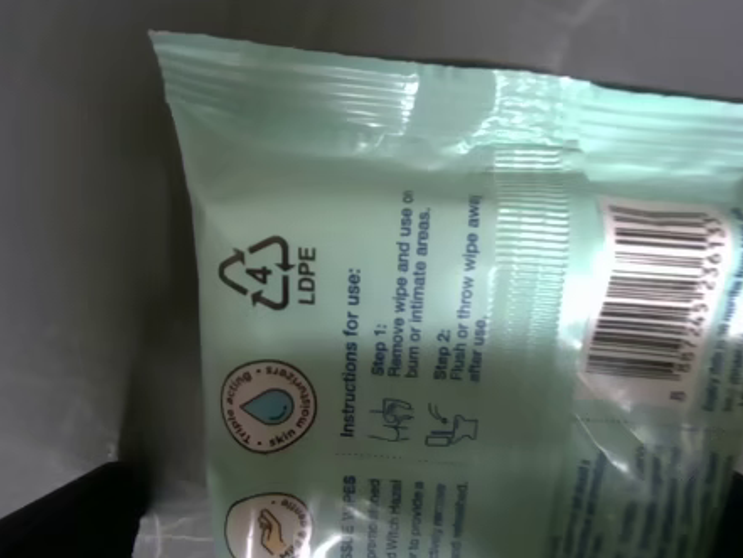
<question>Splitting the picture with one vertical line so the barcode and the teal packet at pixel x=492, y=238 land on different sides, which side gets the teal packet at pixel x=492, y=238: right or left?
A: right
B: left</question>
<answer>B</answer>
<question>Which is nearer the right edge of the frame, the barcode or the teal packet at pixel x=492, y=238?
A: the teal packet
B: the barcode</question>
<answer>B</answer>
